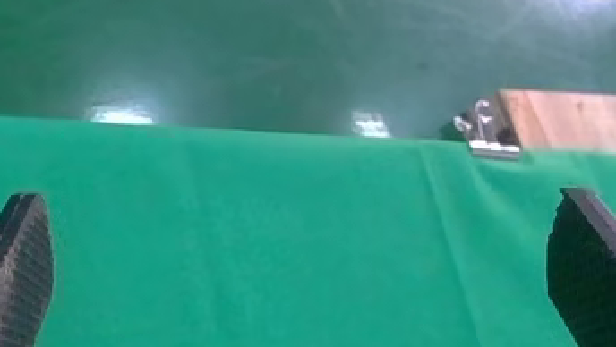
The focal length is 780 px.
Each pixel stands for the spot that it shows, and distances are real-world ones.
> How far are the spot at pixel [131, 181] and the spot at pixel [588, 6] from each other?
2.31 meters
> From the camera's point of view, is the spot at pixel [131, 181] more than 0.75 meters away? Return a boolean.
false
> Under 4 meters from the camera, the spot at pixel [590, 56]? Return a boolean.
true
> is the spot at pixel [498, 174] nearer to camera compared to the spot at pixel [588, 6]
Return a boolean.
true
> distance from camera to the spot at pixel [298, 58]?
1.73 meters
